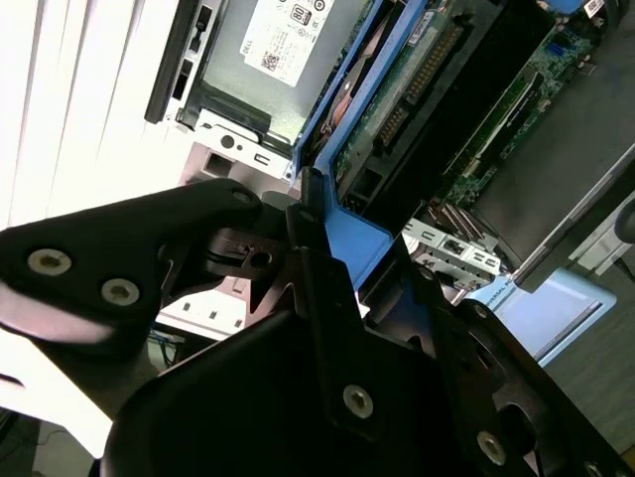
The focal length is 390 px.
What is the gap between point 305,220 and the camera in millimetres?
114

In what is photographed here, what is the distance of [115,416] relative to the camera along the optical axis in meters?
0.061

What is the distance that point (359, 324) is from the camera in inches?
3.27

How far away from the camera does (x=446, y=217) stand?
39.3 cm

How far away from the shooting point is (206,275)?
0.105m

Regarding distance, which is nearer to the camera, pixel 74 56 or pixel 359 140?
pixel 359 140

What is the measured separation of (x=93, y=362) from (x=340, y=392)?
0.042 m

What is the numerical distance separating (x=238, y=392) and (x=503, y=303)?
561 millimetres

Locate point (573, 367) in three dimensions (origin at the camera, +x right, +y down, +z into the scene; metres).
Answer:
(1.317, 0.669, 1.987)

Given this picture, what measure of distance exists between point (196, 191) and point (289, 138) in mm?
196

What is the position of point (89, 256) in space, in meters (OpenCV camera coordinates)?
(-0.041, 0.004, 0.071)

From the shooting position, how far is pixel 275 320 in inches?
3.26

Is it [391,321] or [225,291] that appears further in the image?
[225,291]

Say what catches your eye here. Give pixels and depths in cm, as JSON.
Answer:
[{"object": "blue rail", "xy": [352, 239], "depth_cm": 13.1}]

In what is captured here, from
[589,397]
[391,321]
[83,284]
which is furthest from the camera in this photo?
[589,397]

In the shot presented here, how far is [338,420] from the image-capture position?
61 mm

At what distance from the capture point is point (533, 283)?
1.165 ft

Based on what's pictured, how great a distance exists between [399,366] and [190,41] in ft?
0.783
